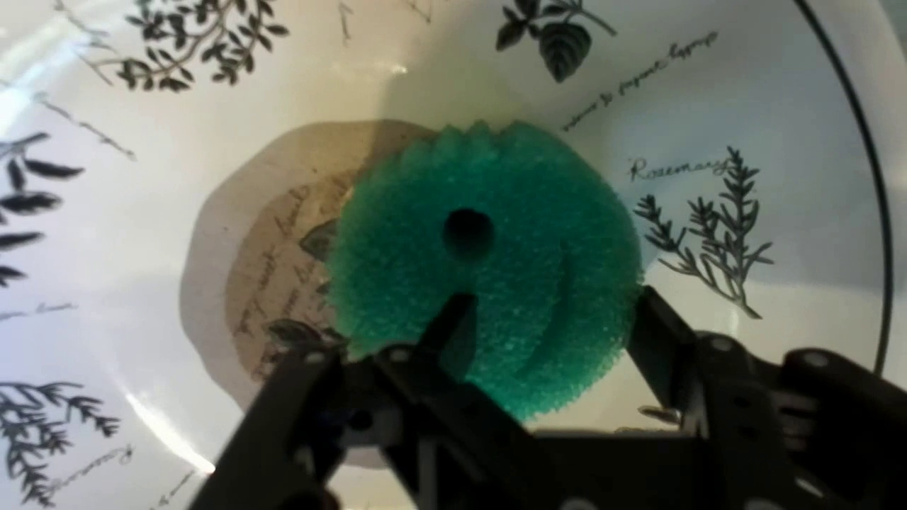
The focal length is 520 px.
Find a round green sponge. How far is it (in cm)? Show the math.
Position in the image: (486, 217)
Endpoints: (348, 203), (631, 314)
Apparent size = sqrt((631 - 348)^2 + (314 - 203)^2) = 304 px
Physical size: about 9.2 cm
Depth = focal length * physical size / apparent size = 520 * 9.2 / 304 = 15.7 cm
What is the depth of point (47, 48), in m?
0.15
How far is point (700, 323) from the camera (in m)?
0.18
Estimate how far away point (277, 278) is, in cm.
19.6
